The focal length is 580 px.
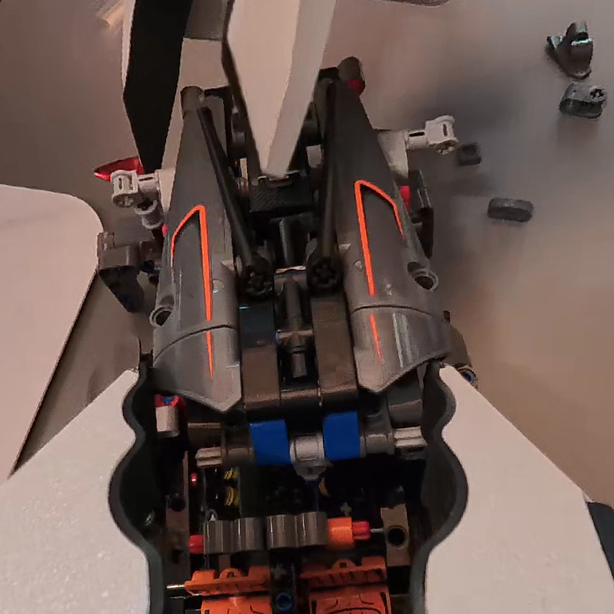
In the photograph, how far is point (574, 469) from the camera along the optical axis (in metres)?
0.18

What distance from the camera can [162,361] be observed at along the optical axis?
13.6 cm

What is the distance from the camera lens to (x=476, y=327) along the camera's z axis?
0.701ft

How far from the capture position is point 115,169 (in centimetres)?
19.9

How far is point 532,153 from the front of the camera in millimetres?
246

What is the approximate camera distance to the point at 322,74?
0.19 meters
